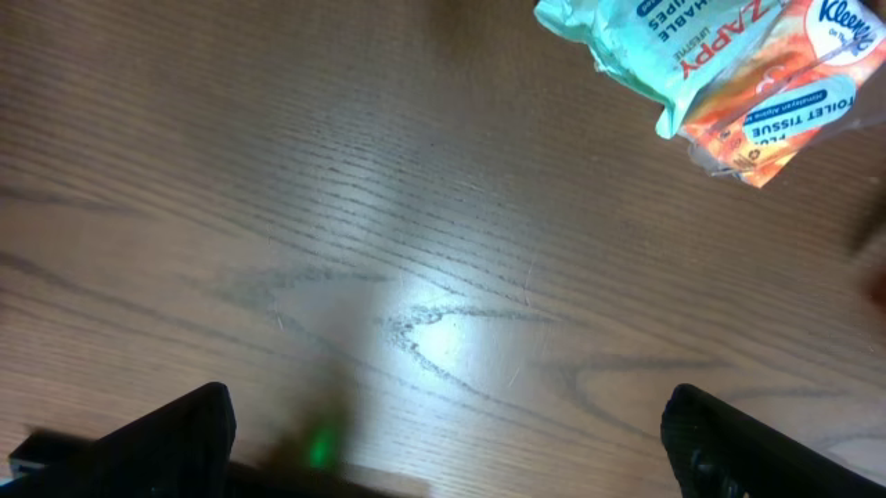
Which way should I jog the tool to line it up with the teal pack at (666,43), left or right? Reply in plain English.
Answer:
Confirmed: right.
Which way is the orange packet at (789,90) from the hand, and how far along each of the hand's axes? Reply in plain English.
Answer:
Approximately 14.1 centimetres right, 5.1 centimetres up and 12.3 centimetres forward.
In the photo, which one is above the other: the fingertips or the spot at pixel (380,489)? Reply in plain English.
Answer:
The fingertips appear above the spot at pixel (380,489) in the photo.
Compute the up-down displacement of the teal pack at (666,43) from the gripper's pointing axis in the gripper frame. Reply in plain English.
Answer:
Roughly 6.8 centimetres up.
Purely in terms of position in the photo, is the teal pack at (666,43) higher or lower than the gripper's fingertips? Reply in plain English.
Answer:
The teal pack at (666,43) is higher in the photo.
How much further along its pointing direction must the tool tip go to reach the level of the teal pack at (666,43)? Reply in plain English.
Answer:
11.8 centimetres.
